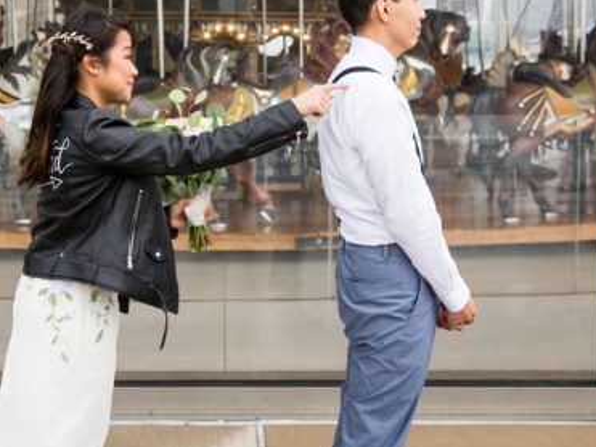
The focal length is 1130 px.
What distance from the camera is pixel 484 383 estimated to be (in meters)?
4.88

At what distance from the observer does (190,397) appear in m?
4.76

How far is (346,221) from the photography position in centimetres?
279

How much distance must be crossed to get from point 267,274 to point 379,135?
3348mm

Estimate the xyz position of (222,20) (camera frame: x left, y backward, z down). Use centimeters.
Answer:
(53, -778, -142)

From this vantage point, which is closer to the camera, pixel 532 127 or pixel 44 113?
pixel 44 113

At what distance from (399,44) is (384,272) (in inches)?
21.9

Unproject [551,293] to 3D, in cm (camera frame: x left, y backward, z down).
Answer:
(-130, -587, 35)

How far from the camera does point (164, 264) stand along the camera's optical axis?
2.77 metres

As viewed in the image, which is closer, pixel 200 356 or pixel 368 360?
pixel 368 360

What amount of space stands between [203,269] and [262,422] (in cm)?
151

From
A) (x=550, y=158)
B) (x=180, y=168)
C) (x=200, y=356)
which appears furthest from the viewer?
(x=550, y=158)

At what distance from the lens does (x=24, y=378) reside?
271 cm

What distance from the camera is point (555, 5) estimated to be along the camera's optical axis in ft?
24.9

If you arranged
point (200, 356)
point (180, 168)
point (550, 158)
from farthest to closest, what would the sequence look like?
point (550, 158), point (200, 356), point (180, 168)

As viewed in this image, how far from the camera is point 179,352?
5.14 m

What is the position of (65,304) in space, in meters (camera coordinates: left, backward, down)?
(0.56, -2.71, 0.19)

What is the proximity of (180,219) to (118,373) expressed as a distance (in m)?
2.11

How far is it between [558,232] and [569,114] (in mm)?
1032

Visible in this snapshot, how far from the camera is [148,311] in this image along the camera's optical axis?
5667 mm

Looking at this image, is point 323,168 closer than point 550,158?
Yes

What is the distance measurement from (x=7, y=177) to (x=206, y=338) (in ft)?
9.79

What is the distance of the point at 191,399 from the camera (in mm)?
4764
